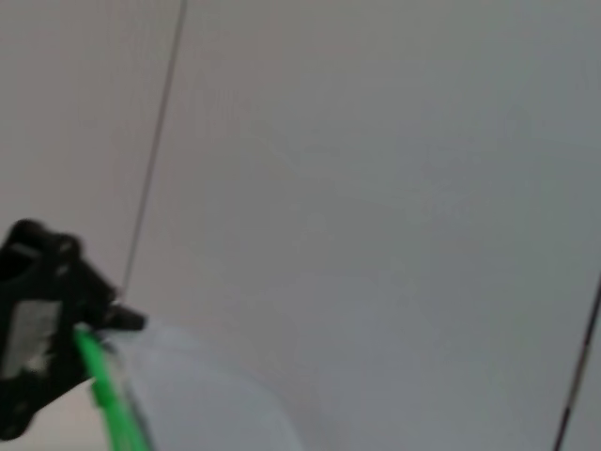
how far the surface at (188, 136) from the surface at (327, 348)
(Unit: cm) Straight line: 23.7 cm.
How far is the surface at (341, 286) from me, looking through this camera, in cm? Close to 48.5 cm.
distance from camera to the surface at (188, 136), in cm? Depth: 54.3 cm.
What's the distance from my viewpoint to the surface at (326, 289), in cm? The camera is 49.0 cm from the surface at (326, 289).
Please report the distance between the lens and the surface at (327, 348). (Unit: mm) Somewhere near 491 mm.
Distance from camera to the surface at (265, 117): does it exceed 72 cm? no
